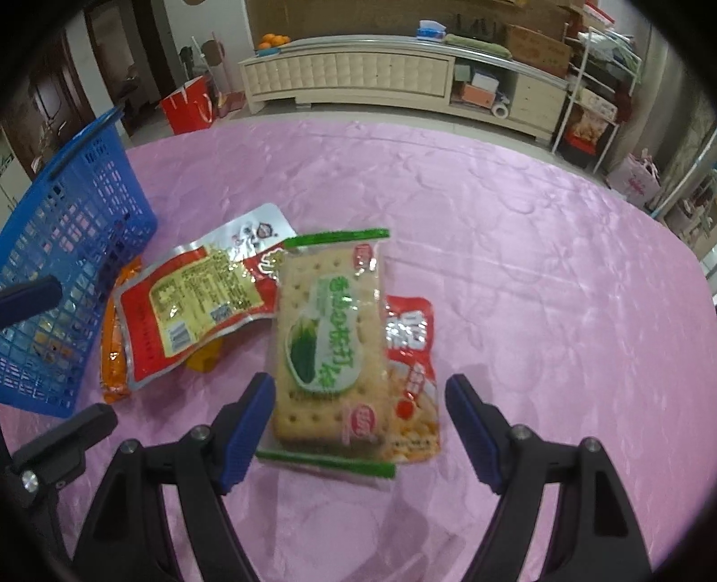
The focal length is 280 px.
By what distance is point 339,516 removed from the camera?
103 millimetres

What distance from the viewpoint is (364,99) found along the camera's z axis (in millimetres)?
1130

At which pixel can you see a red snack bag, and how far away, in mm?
(412, 358), 135 mm

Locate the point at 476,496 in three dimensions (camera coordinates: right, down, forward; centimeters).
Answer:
(5.8, 9.7, 10.3)

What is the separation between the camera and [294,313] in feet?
0.446

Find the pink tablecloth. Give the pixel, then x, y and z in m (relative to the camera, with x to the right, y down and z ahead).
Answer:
(516, 246), at (0.113, -0.042, 0.173)

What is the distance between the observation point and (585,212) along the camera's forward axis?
0.192 metres

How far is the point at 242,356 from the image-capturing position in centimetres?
14.4

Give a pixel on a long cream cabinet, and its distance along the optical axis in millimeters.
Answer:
(359, 72), 993 millimeters

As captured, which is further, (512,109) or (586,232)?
(512,109)

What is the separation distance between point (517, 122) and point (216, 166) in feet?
4.727

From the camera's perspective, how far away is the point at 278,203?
20.2cm

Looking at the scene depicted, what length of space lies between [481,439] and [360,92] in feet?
4.979

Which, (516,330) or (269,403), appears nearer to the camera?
(269,403)

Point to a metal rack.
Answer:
(592, 112)

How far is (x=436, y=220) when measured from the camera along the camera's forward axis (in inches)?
7.34

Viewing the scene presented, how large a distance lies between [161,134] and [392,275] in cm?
247.2

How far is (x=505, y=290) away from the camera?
6.18 inches

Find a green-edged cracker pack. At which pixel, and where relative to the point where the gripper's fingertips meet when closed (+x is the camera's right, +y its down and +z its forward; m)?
(327, 340), offset (-0.016, -0.019, -0.003)

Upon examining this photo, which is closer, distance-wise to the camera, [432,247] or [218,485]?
[218,485]

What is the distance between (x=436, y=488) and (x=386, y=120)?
1.383m

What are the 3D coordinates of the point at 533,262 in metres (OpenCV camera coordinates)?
(0.124, -0.030, 0.166)
